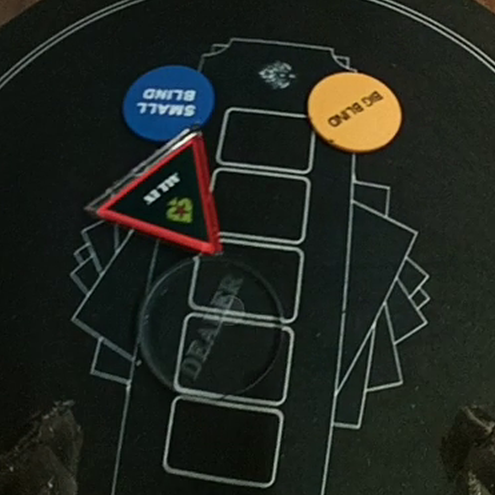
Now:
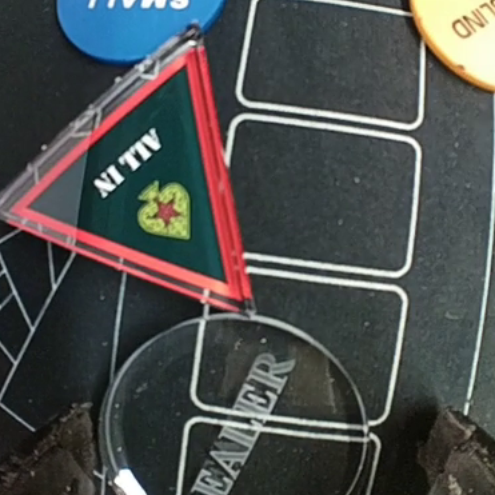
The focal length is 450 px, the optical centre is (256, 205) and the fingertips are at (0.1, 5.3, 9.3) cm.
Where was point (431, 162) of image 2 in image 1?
[316, 188]
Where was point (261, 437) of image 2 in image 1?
[225, 323]
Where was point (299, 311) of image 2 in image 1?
[246, 259]
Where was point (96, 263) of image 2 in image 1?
[144, 234]
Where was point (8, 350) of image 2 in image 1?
[86, 286]
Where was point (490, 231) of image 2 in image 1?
[349, 221]
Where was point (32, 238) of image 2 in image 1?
[107, 225]
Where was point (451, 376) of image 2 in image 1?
[331, 297]
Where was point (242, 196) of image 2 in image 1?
[218, 205]
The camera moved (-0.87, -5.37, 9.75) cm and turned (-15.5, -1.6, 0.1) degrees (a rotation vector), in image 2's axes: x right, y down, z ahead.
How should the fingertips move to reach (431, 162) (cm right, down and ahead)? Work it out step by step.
In image 1: (316, 188)
Lens distortion: large, but it mostly cancels out here
With the camera's turn undone = (316, 188) rotated by (15.5, 1.6, -0.1) degrees = (332, 61)
Parallax in y = 61 - 162 = -101 px
Pixels from centre = 61 - 205 = -144 px
Depth = (focal length * move down - pixels from centre * move ahead) / parallax = (450 * (-5.37) - (-144) * 9.75) / (-101) = (-2416.5 - (-1404)) / (-101) = -1012.5 / (-101) = 10.0 cm
Right of the camera: about 4.2 cm
Down from the camera: about -1.0 cm
Offset = (right, down, depth) - fingertips = (4.2, -1.0, 10.0) - (0.1, 5.3, 9.3) = (4.1, -6.3, 0.7) cm
Between the fingers? no
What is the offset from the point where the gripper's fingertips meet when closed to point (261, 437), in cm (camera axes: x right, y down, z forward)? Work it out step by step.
In image 1: (225, 323)
Lens distortion: too large to triangulate
Depth by eye: about 9.5 cm
Right of the camera: about 0.1 cm
Down from the camera: about 5.4 cm
Offset = (right, down, depth) - fingertips = (0.1, 5.4, 9.5) - (0.1, 5.3, 9.3) = (0.0, 0.1, 0.2) cm
Between the fingers? yes
